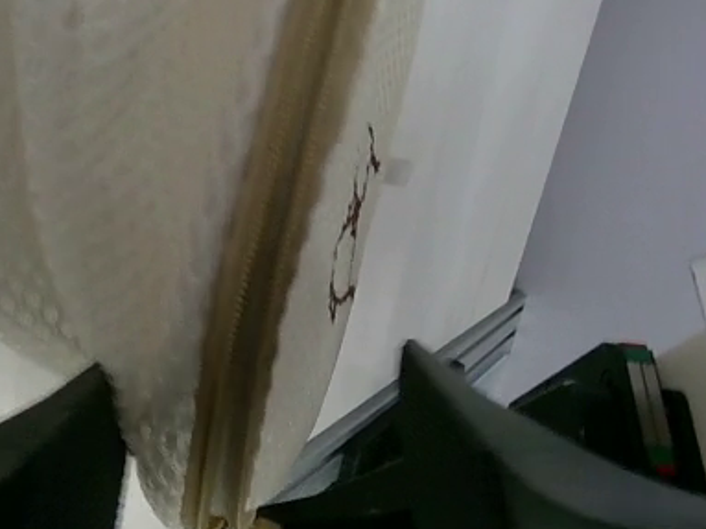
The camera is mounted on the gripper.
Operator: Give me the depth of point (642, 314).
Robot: ~757 millimeters
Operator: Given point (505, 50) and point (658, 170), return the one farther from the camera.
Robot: Point (658, 170)
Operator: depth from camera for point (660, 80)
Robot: ~709 millimeters
